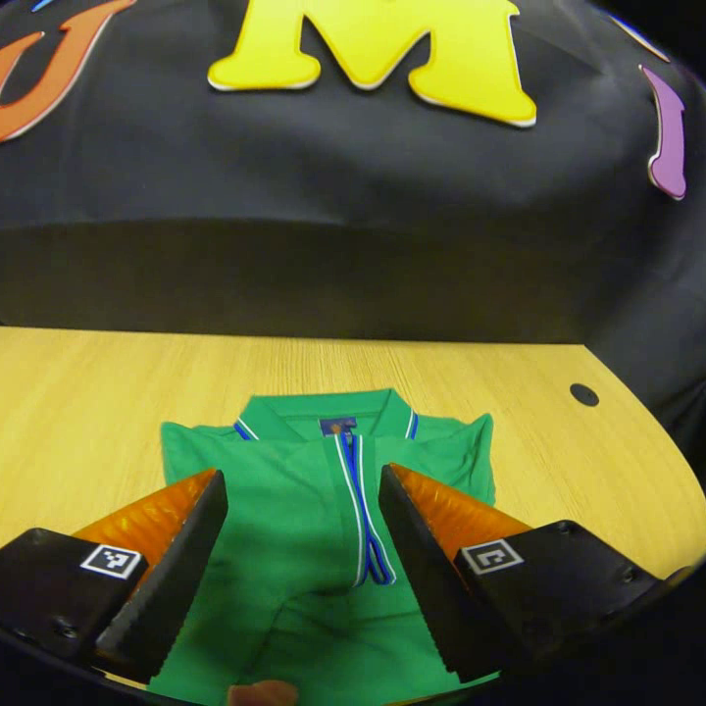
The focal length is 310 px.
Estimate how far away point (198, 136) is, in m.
0.196
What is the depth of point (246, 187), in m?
0.237
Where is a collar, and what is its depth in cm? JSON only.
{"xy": [377, 405], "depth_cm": 28.3}
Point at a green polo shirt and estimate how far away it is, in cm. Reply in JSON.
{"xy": [284, 577], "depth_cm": 14.5}
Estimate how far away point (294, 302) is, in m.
0.330
